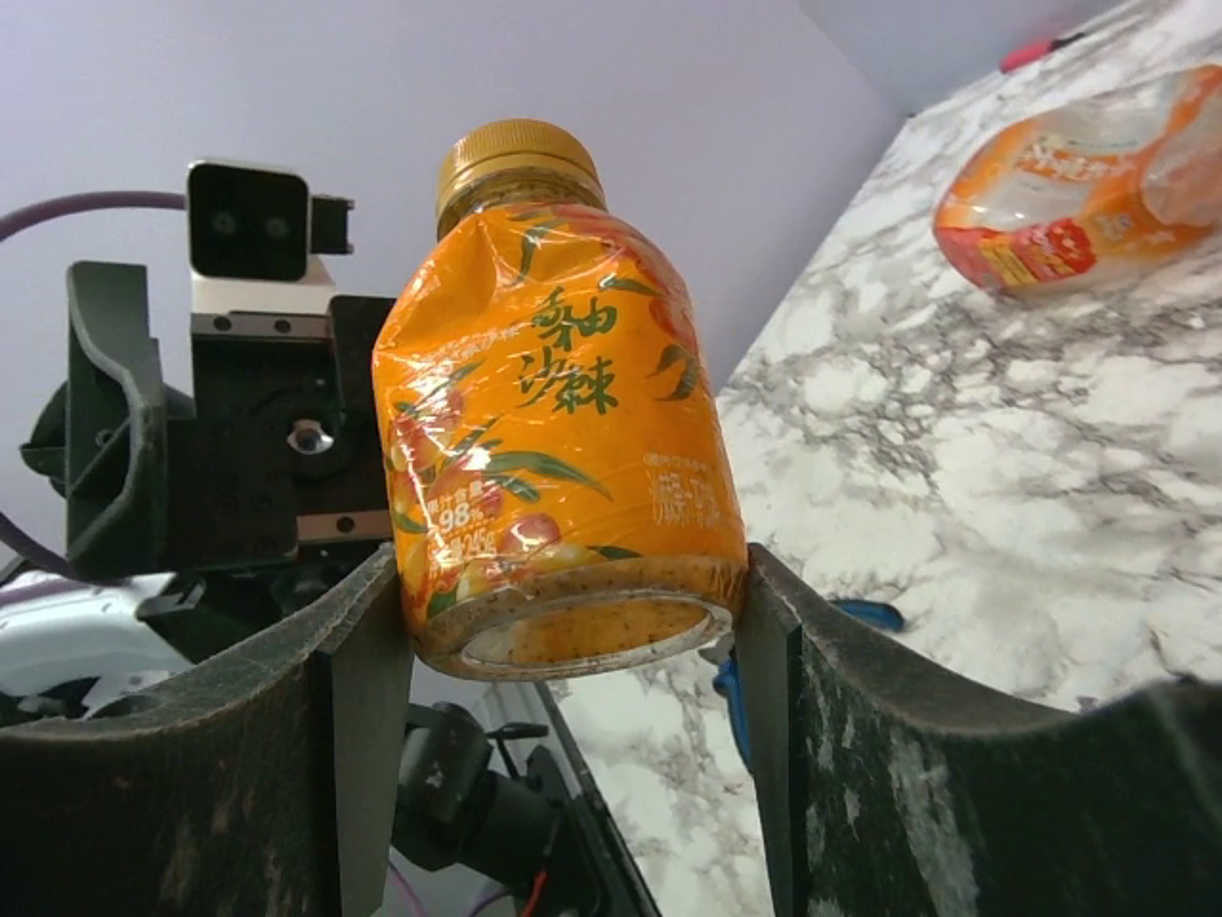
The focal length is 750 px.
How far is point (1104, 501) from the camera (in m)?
0.34
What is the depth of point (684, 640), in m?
0.15
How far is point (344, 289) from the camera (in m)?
0.71
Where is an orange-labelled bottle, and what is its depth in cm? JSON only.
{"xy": [569, 543], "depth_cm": 11.2}
